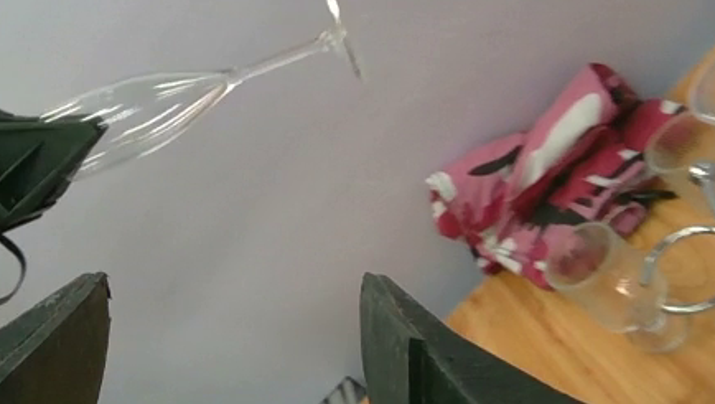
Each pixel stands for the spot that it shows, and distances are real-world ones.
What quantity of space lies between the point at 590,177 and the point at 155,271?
520mm

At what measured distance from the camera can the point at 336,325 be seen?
3.129ft

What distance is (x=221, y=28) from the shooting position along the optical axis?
787mm

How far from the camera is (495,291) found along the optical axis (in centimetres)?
86.5

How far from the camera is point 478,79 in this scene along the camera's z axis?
870 mm

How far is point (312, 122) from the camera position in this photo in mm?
847

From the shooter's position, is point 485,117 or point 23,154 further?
point 485,117

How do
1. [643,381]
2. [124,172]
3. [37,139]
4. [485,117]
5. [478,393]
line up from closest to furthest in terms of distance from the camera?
[478,393]
[37,139]
[643,381]
[124,172]
[485,117]

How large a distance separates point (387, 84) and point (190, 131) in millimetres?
240

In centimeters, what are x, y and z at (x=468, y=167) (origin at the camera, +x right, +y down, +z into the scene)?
(12.7, -4.1, 85.7)

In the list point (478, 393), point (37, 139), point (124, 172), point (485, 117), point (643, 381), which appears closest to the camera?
point (478, 393)

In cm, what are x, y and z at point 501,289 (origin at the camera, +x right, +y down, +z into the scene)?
(16.5, 10.2, 86.1)

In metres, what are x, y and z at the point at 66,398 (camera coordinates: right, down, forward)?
(-0.046, 0.031, 0.108)

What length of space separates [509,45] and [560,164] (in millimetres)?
157

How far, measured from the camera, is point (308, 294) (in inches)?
36.57

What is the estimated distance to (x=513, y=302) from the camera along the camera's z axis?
830 millimetres

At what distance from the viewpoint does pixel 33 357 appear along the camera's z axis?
92 millimetres

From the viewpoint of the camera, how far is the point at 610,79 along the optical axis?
84.0cm

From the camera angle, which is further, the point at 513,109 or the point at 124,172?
the point at 513,109

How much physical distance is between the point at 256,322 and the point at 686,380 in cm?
50.8

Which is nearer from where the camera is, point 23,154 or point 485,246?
point 23,154

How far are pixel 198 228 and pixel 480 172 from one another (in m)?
0.345

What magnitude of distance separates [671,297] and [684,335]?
0.045 m
